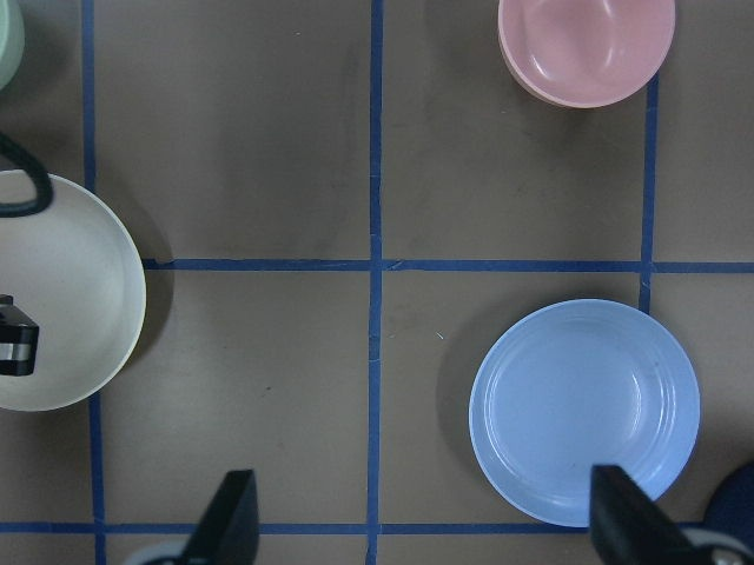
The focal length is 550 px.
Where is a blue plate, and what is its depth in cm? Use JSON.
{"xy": [587, 383], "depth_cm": 48.7}
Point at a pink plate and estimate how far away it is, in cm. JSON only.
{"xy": [580, 53], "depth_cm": 46.2}
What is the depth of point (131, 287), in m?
0.459
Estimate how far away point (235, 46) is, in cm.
46.3
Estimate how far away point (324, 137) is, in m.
0.469
